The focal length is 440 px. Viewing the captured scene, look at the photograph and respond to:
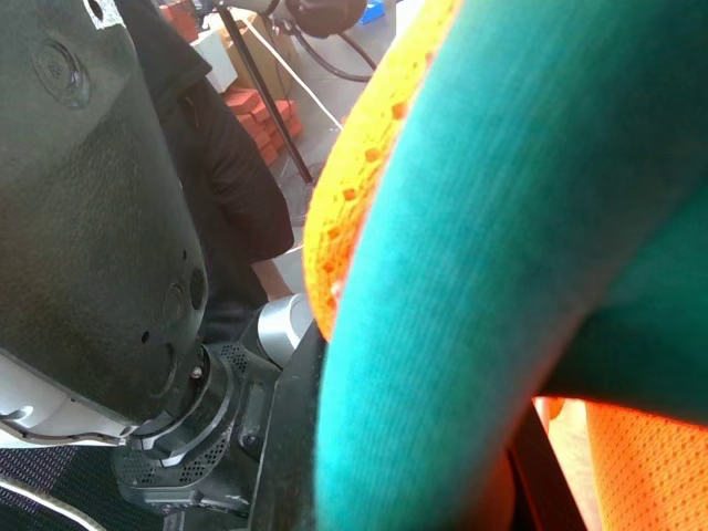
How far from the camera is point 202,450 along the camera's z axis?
264mm

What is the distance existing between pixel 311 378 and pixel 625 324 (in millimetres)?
49

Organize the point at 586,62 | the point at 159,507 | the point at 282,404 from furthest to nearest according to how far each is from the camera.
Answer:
the point at 159,507, the point at 282,404, the point at 586,62

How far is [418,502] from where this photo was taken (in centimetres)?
6.0

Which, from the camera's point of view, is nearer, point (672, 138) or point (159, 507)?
point (672, 138)

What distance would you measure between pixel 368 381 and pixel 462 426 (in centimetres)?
1.4

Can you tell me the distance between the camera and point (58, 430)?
17.0 centimetres

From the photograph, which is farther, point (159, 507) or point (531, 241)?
point (159, 507)

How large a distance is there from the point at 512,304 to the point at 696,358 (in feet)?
0.10

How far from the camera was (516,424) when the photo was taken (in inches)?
2.55

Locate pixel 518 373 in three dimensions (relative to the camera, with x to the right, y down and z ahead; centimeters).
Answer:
(2.4, 1.5, 6.0)

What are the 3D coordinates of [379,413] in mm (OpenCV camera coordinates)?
(4, 20, 59)

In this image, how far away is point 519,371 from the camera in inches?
2.38

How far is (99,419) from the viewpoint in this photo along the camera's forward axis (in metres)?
0.18

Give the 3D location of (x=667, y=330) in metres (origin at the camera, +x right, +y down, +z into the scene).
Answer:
(0.046, 0.009, 0.061)

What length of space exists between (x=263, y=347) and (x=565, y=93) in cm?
39.5

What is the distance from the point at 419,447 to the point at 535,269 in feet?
0.09

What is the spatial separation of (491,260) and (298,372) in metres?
0.04

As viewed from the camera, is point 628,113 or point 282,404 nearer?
point 628,113

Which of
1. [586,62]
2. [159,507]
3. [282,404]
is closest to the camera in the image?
[586,62]

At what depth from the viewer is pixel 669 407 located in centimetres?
6.8

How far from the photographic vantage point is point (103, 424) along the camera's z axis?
18.9cm

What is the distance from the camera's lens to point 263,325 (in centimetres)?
42.7
